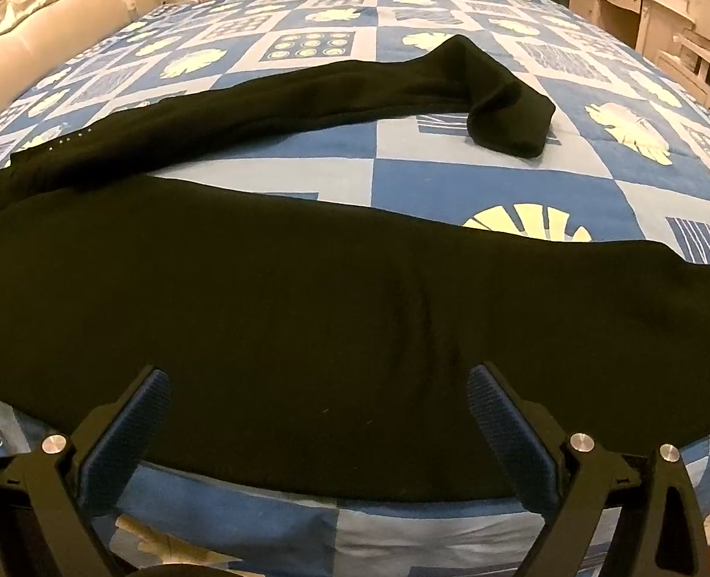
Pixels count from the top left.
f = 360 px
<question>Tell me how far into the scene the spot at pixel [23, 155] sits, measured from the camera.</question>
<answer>around 34.2 cm</answer>
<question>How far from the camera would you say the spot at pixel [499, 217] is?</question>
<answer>around 23.4 cm</answer>
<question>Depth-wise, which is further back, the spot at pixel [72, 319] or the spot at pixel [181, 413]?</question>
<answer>the spot at pixel [72, 319]</answer>
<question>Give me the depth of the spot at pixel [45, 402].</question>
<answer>around 15.2 cm</answer>
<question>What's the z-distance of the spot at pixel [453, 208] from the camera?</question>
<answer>around 24.1 cm</answer>
